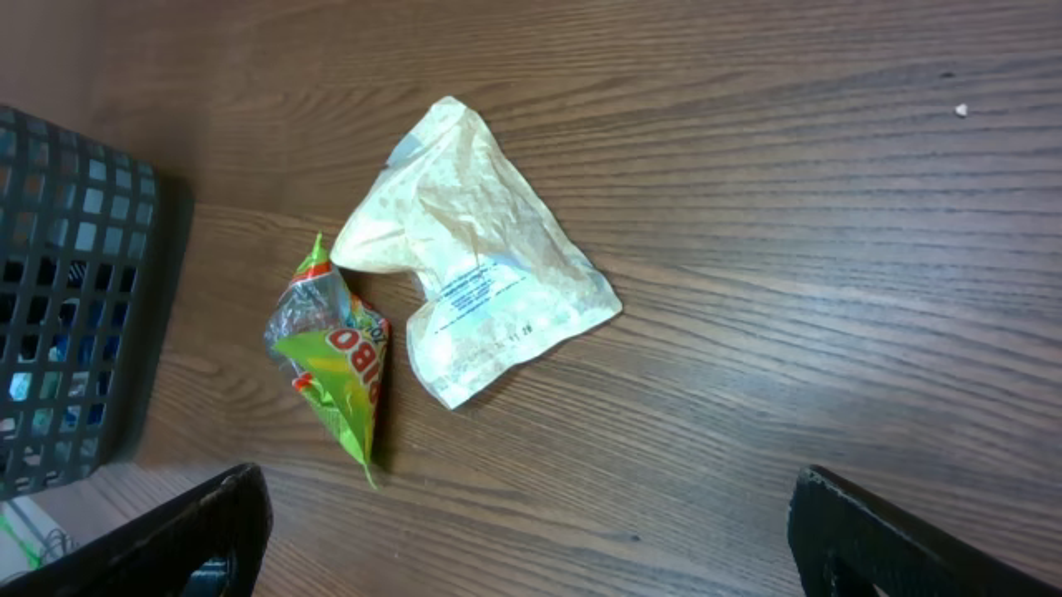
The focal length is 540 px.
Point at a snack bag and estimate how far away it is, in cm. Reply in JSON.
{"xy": [326, 332], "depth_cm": 39.0}
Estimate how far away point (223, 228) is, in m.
0.567
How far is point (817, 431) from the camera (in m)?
0.274
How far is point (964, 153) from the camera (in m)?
0.257
